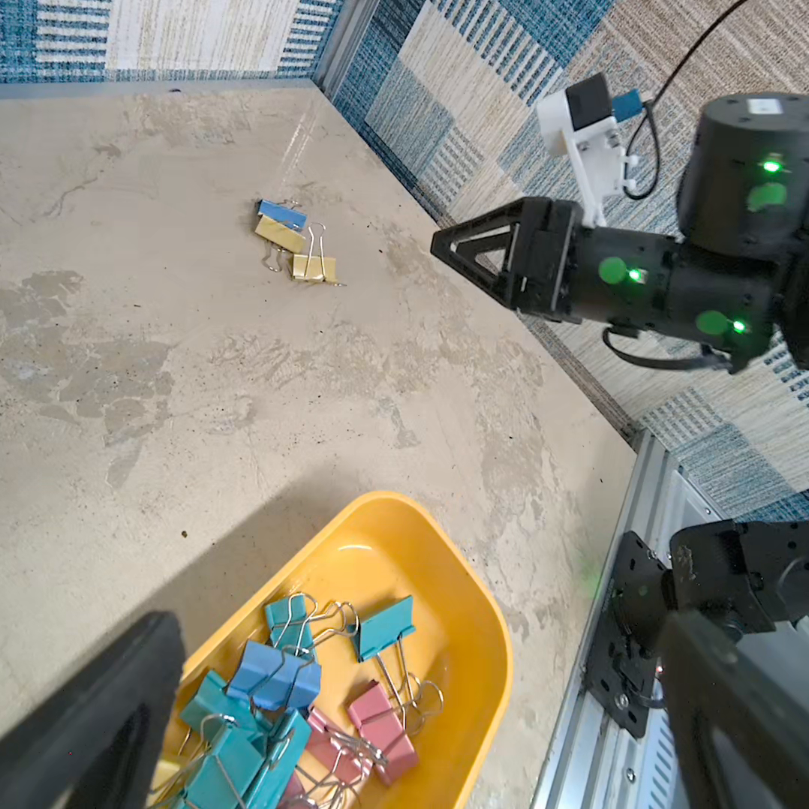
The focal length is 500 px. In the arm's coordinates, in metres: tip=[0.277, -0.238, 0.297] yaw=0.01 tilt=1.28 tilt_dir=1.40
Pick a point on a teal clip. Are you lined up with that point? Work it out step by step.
Teal clip: at (387, 625)
Going straight down, the gripper lands at: (157, 780)
Error right in the image ≈ 0.127 m
Error up in the image ≈ 0.089 m
Image right, in the arm's axes = (cos(yaw), sin(yaw)) = (cos(0.01), sin(0.01)) = (1.000, 0.010)
Image up, in the arm's axes = (-sin(yaw), cos(yaw)) = (-0.010, 1.000)
Move = error right · image right + error up · image up = 0.127 · (1.000, 0.010) + 0.089 · (-0.010, 1.000) = (0.126, 0.090) m
New position = tip + move = (0.277, -0.238) + (0.126, 0.090) = (0.403, -0.148) m
Distance to move = √(0.126² + 0.090²) = 0.155 m
Lined up (within 0.02 m)? 0.155 ≥ 0.02, so no
